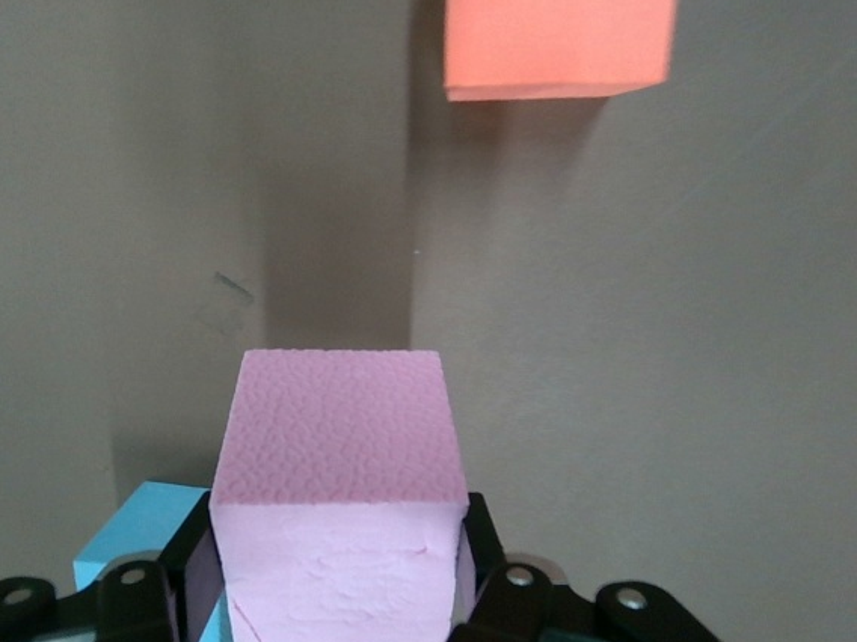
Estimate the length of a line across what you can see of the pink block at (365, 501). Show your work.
Actual size ≈ 5.9 cm
Edge pixels: (211, 501), (466, 501)
Apparent size = 466 - 211 = 255 px
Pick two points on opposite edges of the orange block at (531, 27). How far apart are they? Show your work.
Actual size ≈ 6.1 cm
Edge pixels: (444, 27), (673, 27)
Apparent size = 673 - 444 = 229 px
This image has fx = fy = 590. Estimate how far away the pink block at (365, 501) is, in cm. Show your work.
Depth = focal length · actual size / apparent size = 590 · 5.9 / 255 = 13.7 cm
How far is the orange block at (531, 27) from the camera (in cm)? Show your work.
Depth = focal length · actual size / apparent size = 590 · 6.1 / 229 = 15.7 cm
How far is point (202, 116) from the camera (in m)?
0.234
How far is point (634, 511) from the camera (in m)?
0.263
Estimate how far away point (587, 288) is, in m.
0.237
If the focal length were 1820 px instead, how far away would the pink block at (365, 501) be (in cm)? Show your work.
Depth = focal length · actual size / apparent size = 1820 · 5.9 / 255 = 42.1 cm
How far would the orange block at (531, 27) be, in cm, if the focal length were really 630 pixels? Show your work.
Depth = focal length · actual size / apparent size = 630 · 6.1 / 229 = 16.8 cm
